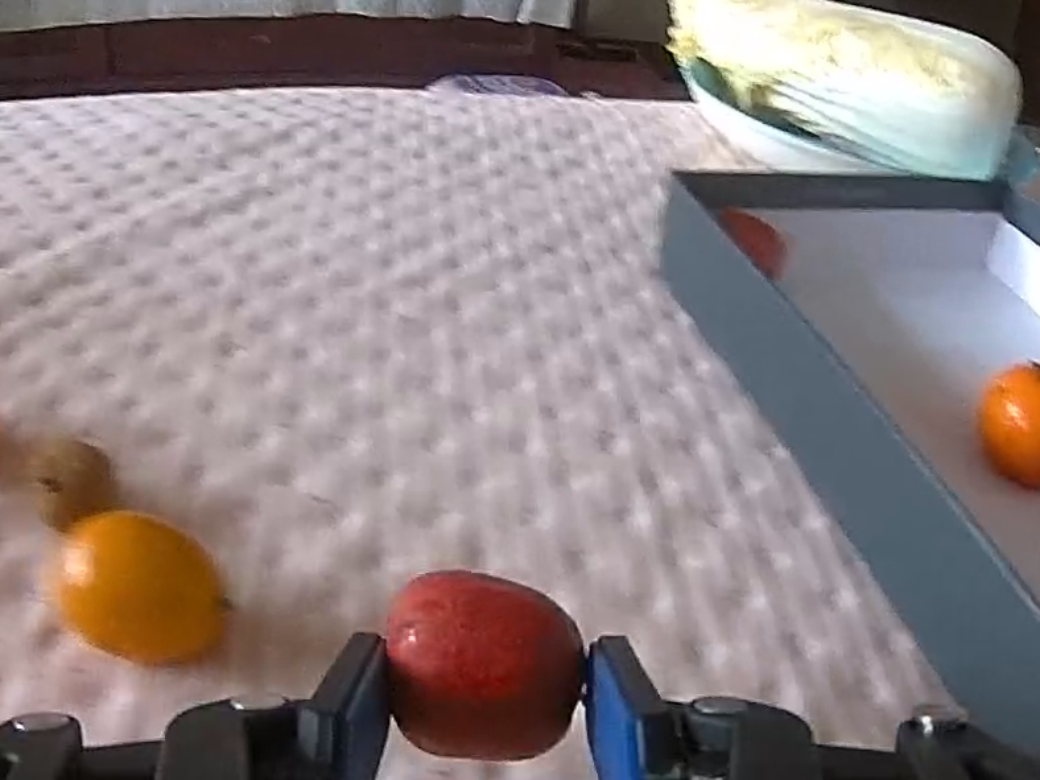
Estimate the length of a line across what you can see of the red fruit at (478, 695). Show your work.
Actual size ≈ 2.9 cm
Edges: (473, 761), (489, 575)
Size in pixels = √((489 − 473)² + (761 − 575)²) = 187 px
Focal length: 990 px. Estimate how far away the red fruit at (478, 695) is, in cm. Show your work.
Distance from the camera = focal length × actual size ÷ size in pixels = 990 × 2.9 ÷ 187 = 15.4 cm
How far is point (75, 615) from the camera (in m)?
0.197
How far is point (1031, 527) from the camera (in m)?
0.264
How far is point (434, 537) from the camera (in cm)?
24.8
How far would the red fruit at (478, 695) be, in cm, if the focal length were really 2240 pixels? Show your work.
Distance from the camera = focal length × actual size ÷ size in pixels = 2240 × 2.9 ÷ 187 = 34.7 cm
